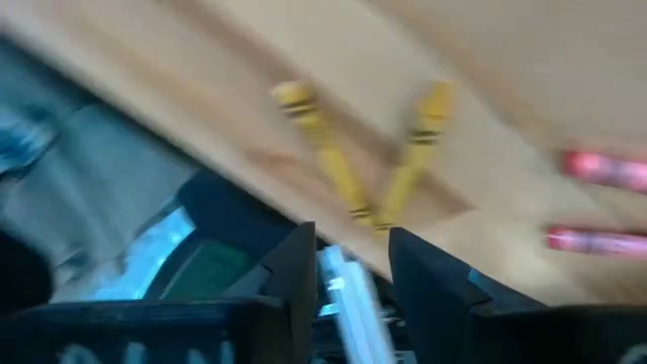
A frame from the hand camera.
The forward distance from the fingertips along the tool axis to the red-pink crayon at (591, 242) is 1.0 cm.
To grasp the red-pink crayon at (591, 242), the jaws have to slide right.
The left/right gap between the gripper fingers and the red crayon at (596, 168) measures 7.1 cm right.
